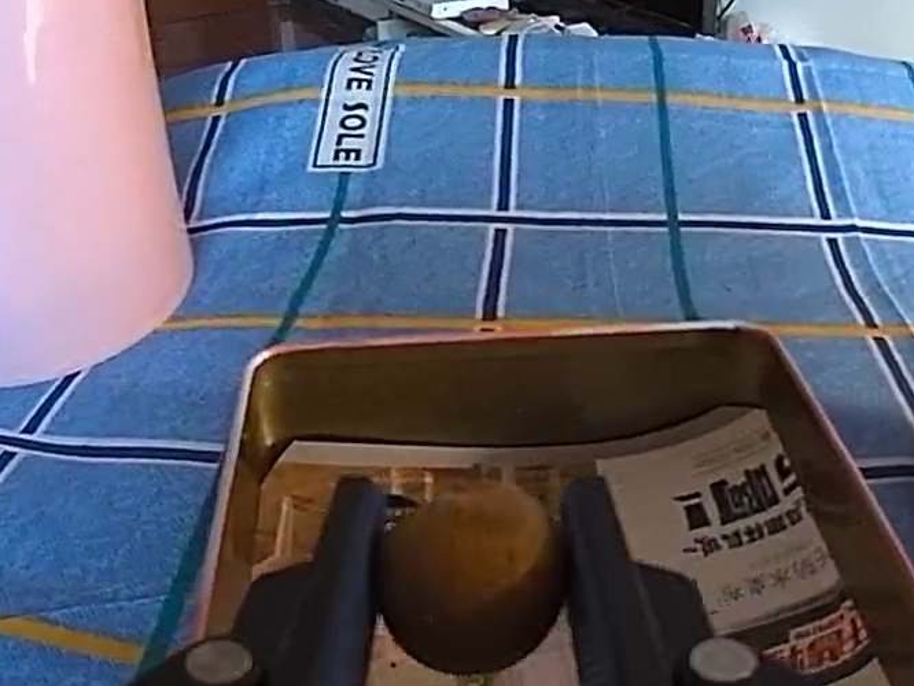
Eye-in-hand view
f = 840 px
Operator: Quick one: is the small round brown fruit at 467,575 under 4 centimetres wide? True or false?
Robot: True
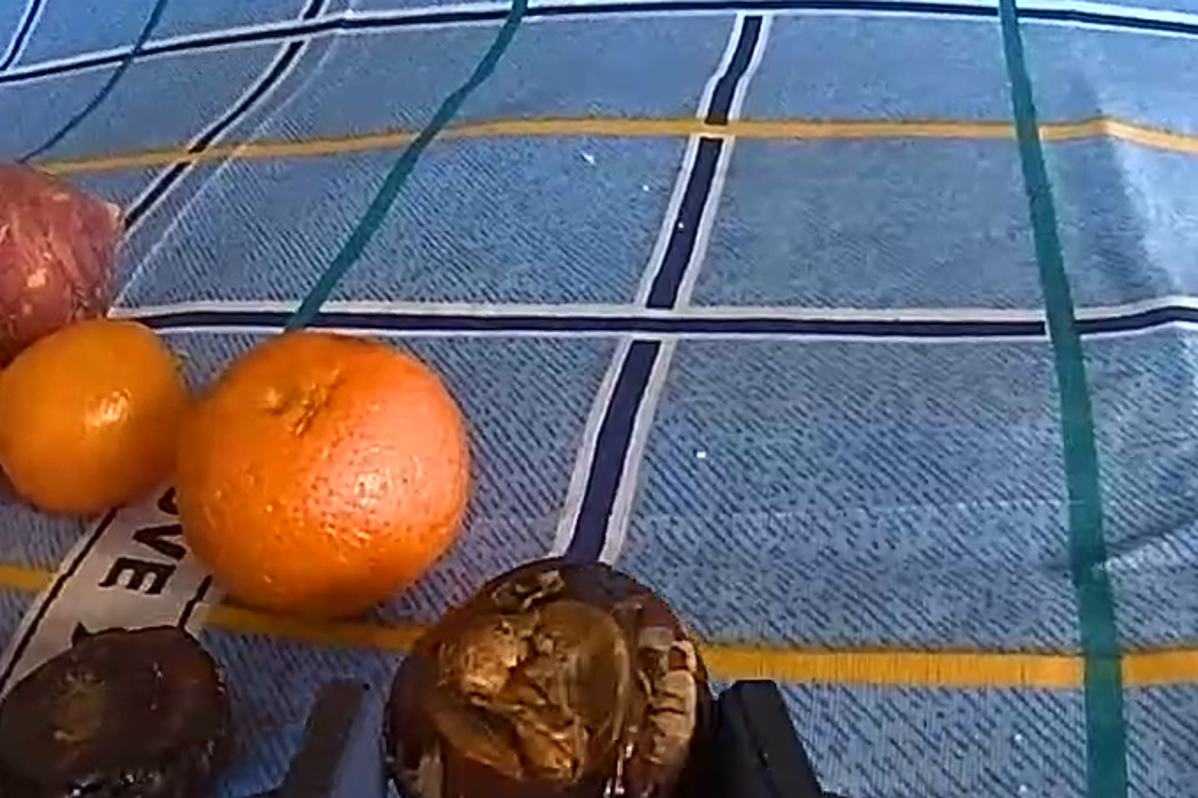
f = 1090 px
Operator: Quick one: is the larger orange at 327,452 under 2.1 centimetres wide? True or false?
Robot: False
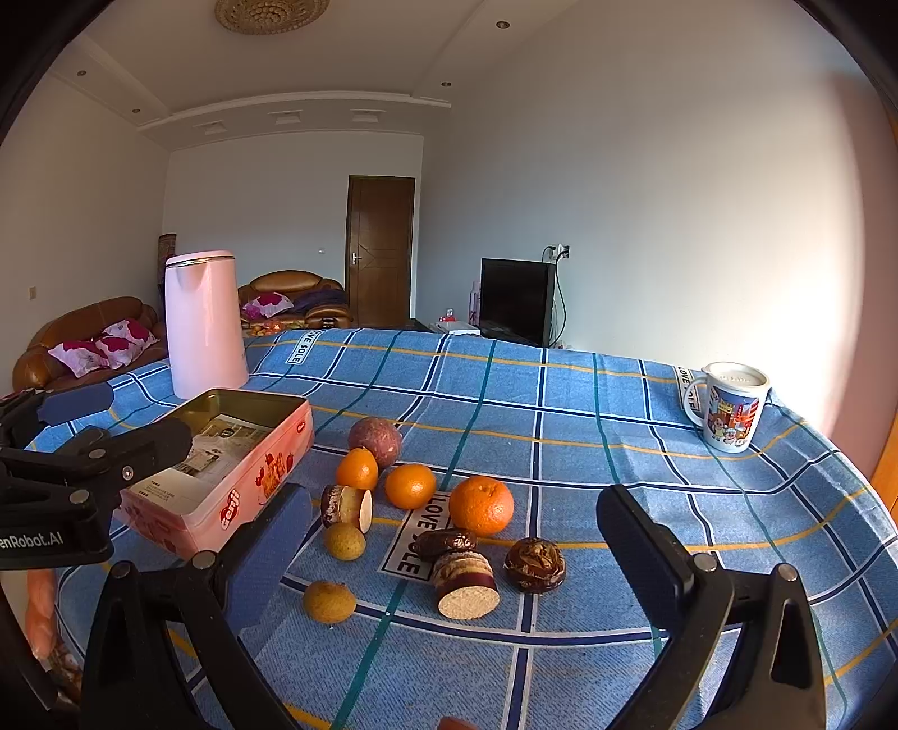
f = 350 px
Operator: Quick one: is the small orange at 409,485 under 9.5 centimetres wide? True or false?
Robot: True
